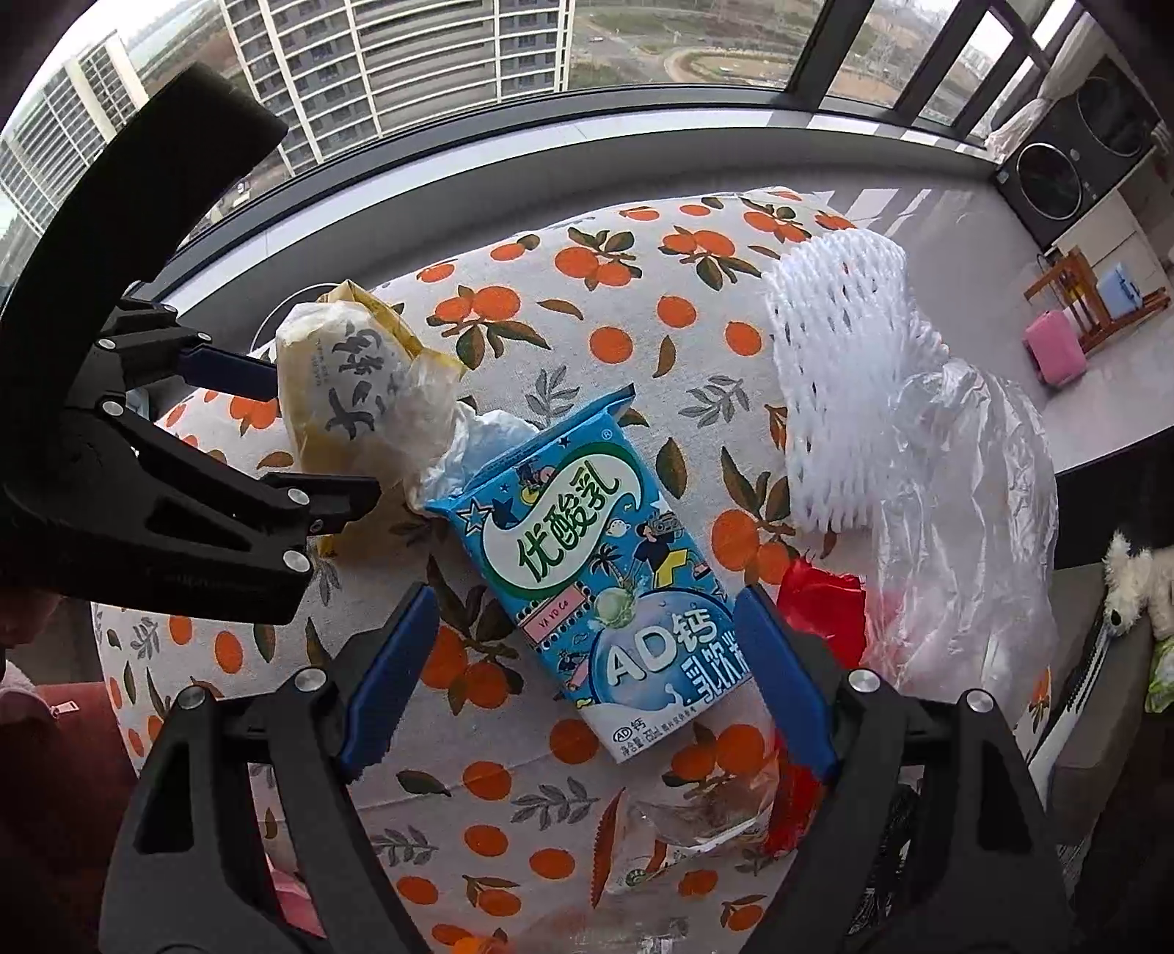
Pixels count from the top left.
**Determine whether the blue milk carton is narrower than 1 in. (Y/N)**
N

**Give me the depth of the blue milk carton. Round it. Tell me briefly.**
Looking through the camera, the blue milk carton is about 6 in away.

